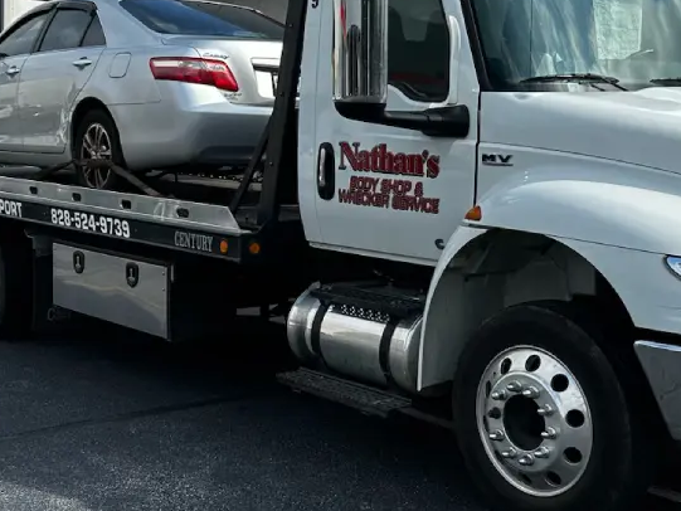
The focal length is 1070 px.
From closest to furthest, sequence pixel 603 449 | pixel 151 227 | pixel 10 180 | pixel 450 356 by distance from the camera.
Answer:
1. pixel 603 449
2. pixel 450 356
3. pixel 151 227
4. pixel 10 180

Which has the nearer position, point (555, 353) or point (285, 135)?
point (555, 353)

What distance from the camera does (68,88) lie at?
7383mm

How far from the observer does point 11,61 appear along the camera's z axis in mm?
8288

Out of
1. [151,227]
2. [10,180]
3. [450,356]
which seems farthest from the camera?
[10,180]

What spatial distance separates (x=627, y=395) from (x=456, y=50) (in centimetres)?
164

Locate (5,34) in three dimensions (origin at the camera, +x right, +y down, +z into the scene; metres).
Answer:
(-2.67, -1.77, 8.71)

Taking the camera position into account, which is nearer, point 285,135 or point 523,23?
point 523,23

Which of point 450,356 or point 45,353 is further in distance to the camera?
point 45,353

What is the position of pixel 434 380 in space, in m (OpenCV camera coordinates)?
(0.42, 0.55, 4.71)

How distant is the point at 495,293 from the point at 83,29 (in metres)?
4.07

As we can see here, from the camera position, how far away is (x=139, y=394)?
21.9 ft

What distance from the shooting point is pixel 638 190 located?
3974mm

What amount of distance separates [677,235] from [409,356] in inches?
56.8

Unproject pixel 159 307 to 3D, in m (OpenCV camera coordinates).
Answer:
(-1.05, 0.30, 6.33)

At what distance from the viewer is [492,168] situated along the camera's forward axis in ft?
14.7

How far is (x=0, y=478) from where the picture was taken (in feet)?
16.6

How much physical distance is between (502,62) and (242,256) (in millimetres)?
1754

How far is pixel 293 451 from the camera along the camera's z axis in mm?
5436

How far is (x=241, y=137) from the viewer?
6.54m

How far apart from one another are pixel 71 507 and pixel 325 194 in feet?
6.01

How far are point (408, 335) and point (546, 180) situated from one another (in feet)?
3.20

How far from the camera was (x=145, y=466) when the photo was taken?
5.21 m
